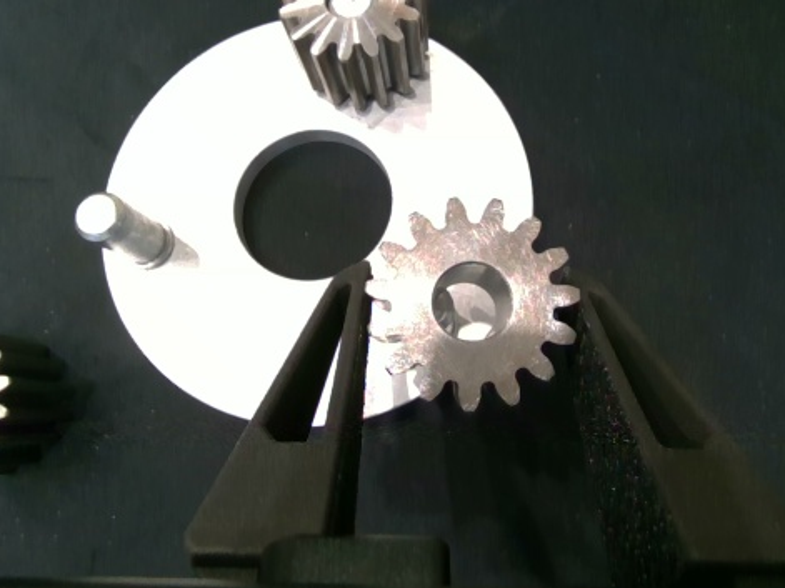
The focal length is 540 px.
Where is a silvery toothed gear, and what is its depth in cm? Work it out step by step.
Location: (470, 257)
Edges: (468, 409), (475, 224)
Apparent size = √((475 − 468)² + (409 − 224)²) = 185 px
True size ≈ 3.6 cm
Distance = focal length × true size ÷ apparent size = 540 × 3.6 ÷ 185 = 10.5 cm
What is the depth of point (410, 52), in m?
0.16
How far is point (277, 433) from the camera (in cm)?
8.1
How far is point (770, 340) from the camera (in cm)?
16.0
